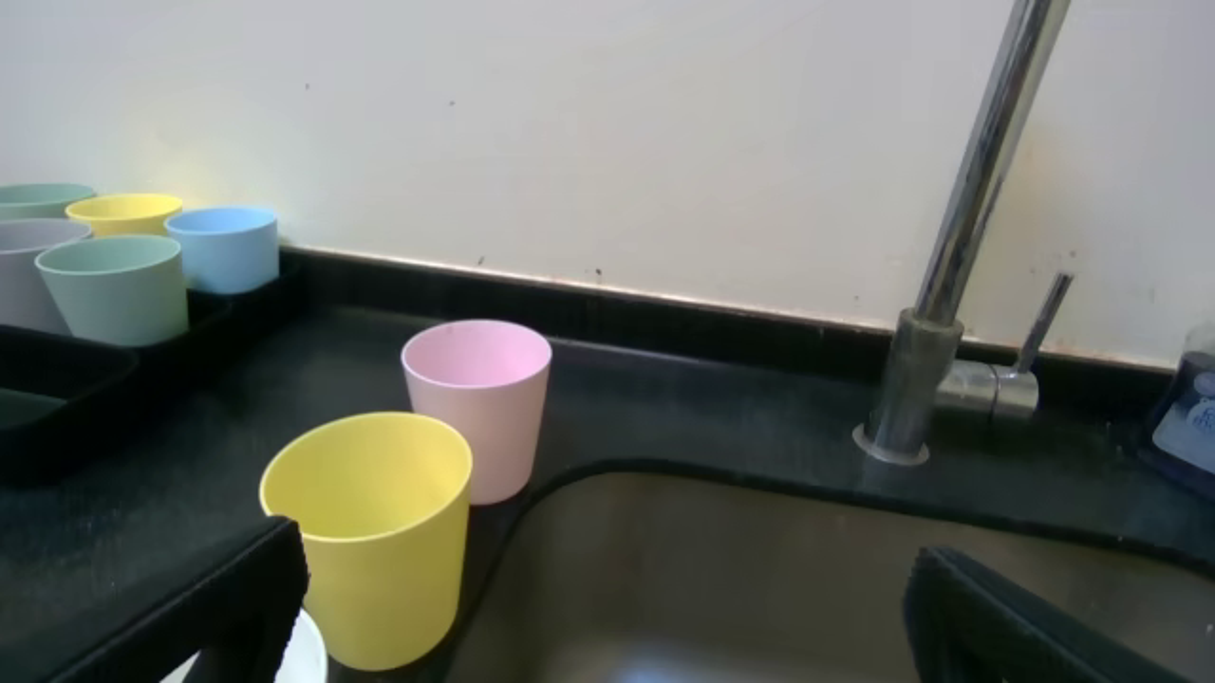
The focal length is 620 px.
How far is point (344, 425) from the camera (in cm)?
26.4
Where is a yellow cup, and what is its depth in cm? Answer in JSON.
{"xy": [365, 480], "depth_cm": 27.5}
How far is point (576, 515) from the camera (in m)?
0.37
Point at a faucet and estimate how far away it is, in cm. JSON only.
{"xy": [931, 380], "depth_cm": 38.6}
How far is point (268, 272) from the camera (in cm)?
50.1
